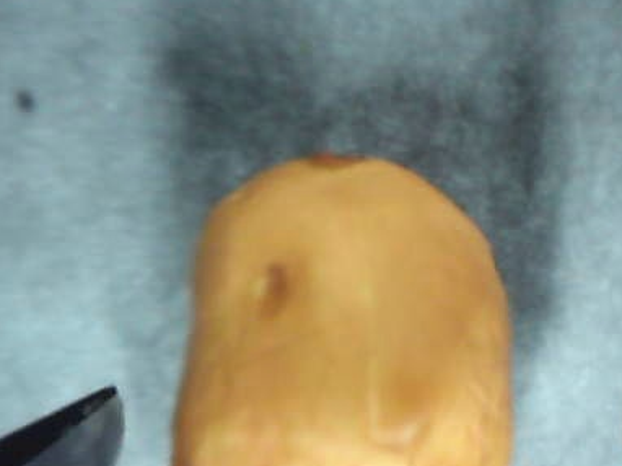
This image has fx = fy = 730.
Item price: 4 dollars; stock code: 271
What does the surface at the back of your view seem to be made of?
Soft, felt-like fabric
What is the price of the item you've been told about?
The item's price is 4 dollars.
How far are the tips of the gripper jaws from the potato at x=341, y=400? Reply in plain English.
35 mm away.
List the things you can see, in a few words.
Rounded yellow-orange item, blue-grey surface, dark pointed tip
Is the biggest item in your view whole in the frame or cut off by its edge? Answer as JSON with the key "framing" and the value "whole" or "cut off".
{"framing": "cut off"}
